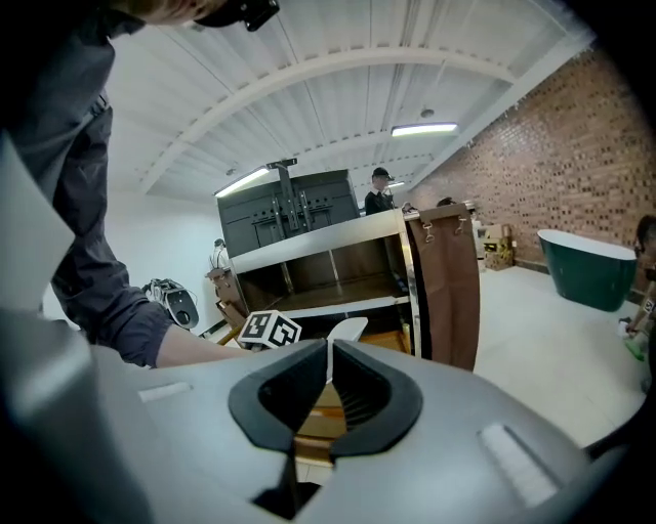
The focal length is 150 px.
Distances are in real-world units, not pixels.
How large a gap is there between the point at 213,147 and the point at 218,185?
1152 millimetres

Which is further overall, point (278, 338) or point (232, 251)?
point (232, 251)

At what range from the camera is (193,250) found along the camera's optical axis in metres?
2.36

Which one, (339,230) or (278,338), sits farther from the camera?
(339,230)

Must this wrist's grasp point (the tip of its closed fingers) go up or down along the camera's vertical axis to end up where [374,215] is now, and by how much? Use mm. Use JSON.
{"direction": "up", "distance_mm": 201}

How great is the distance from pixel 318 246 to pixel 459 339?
70.4 centimetres

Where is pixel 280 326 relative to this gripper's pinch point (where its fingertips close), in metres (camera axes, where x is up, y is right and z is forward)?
(-0.062, -0.080, 0.145)

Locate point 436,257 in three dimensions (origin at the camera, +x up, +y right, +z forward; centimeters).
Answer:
(1.3, 36.8, 47.8)

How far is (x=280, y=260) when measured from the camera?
22.84 inches

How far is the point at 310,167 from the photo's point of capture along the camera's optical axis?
321.1cm

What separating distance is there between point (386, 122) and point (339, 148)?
3.375 ft

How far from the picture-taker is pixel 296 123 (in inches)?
71.72

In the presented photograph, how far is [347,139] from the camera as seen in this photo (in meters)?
2.56

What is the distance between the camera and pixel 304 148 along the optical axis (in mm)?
2531

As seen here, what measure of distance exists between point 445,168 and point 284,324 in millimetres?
5231

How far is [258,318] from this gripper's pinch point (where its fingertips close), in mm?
202

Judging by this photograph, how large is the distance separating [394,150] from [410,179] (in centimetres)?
211.3

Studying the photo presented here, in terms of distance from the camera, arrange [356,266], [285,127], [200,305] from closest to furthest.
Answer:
[356,266]
[285,127]
[200,305]

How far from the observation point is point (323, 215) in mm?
1236

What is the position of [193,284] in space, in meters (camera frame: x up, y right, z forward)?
(-0.406, -2.429, 2.218)

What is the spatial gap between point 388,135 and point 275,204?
3.01 m

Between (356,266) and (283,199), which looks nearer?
(356,266)

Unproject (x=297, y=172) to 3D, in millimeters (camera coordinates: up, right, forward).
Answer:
(2064, -747, 3275)

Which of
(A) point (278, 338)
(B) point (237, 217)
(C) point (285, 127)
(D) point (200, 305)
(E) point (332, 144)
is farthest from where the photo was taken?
(E) point (332, 144)

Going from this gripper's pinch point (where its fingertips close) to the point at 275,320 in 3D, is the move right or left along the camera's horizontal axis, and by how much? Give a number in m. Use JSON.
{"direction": "left", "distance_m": 0.087}

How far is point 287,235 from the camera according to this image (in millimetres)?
1145

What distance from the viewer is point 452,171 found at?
121.39 inches
